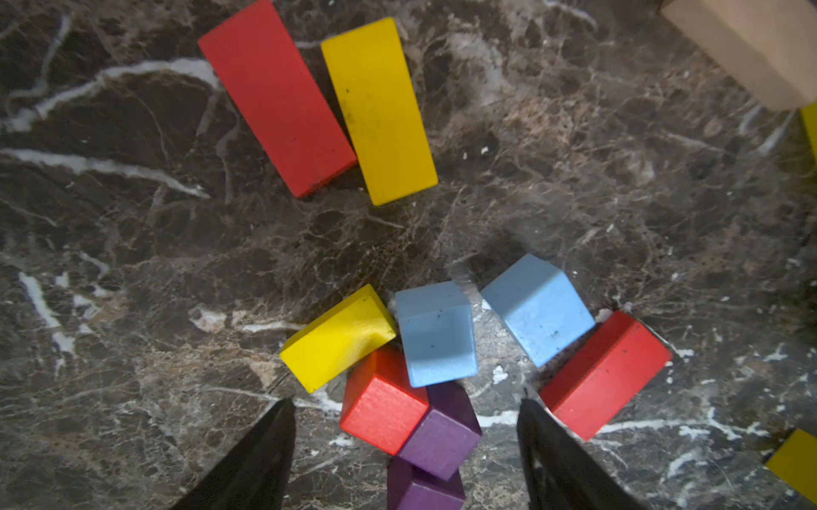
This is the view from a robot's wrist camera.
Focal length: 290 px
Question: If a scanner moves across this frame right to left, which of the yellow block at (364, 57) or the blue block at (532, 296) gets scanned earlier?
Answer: the blue block

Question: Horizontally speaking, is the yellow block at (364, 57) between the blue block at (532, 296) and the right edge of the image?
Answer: no

